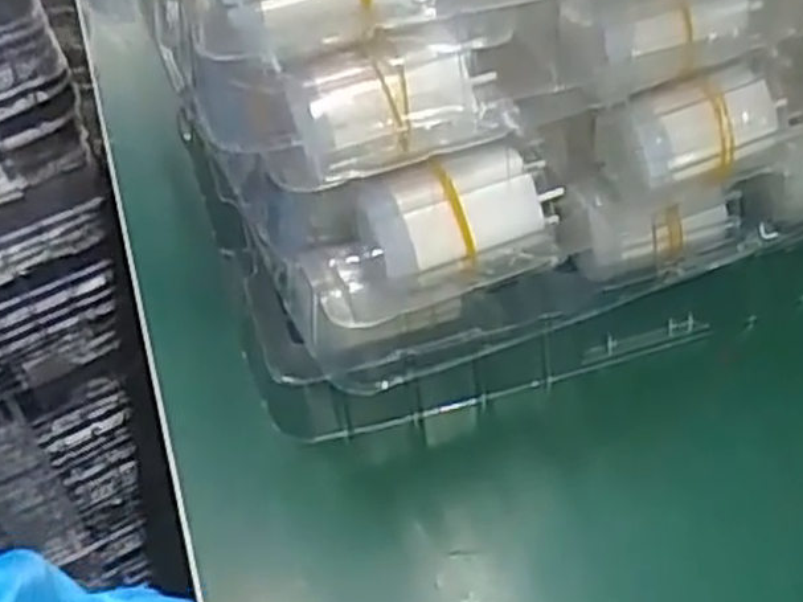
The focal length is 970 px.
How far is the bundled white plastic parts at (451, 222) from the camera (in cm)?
30.9
